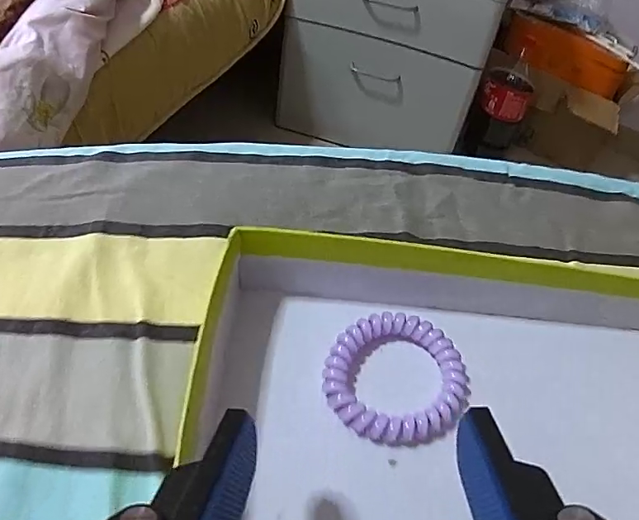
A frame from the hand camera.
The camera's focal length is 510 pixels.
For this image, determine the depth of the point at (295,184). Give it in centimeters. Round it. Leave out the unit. 24
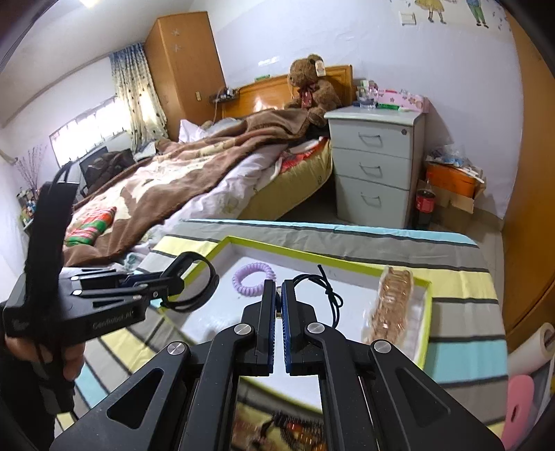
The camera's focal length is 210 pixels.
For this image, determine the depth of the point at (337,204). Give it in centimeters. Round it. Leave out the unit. 109
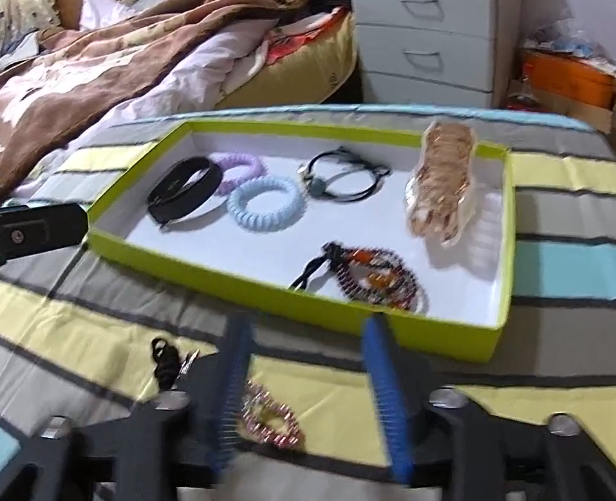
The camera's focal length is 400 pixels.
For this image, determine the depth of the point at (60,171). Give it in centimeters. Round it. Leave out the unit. 39
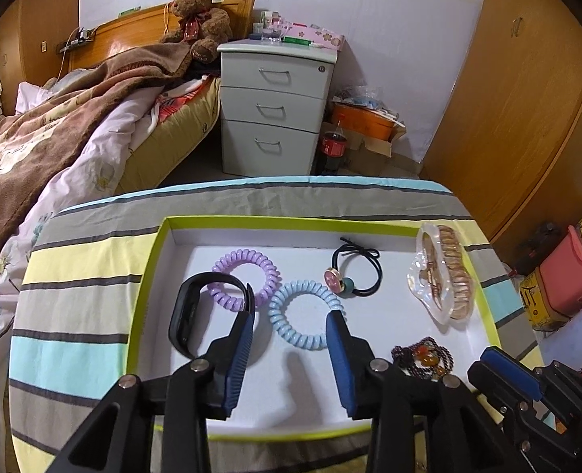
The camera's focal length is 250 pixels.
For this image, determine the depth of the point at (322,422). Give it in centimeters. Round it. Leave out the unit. 13
